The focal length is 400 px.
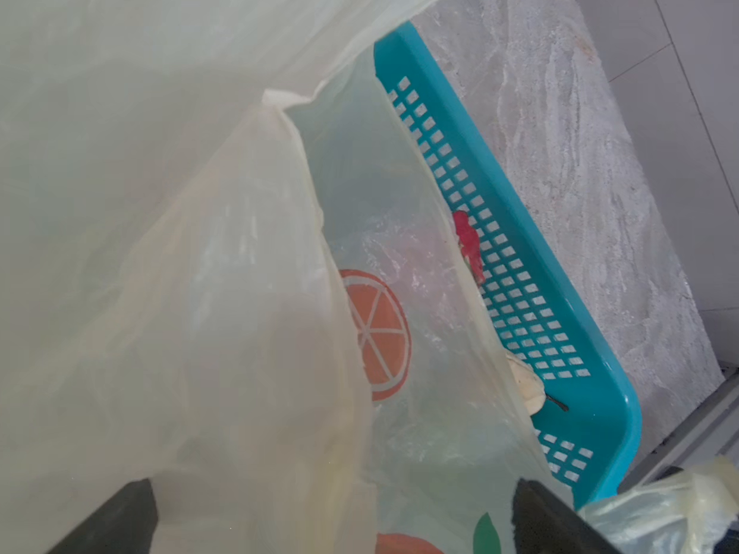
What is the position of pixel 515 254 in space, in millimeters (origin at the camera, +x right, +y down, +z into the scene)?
(115, -17, 328)

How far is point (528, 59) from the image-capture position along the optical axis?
0.452 meters

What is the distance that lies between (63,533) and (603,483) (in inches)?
12.74

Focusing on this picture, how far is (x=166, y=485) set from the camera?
6.24 inches

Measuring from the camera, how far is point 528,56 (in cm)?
45.2

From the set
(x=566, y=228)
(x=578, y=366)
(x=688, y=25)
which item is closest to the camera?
(x=578, y=366)

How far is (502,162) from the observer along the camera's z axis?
1.362 feet

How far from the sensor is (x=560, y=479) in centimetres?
30.6

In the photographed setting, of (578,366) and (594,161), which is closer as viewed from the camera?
(578,366)

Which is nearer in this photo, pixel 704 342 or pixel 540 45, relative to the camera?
pixel 540 45

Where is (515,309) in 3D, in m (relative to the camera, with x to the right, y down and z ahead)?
(0.123, 0.026, 0.350)

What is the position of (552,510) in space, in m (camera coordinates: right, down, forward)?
(0.037, 0.044, 0.085)

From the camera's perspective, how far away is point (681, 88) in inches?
21.27

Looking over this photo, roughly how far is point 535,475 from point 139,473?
0.669 ft

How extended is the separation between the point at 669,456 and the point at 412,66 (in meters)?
0.483

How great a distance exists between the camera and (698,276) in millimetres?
599

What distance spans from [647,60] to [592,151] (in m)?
0.185

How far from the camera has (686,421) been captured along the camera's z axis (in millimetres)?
517

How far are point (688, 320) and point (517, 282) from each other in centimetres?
34.3

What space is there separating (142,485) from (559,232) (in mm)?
445

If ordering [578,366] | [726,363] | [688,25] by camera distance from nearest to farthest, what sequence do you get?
[578,366]
[688,25]
[726,363]

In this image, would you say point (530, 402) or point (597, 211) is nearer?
point (530, 402)

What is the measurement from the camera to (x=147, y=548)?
87 millimetres
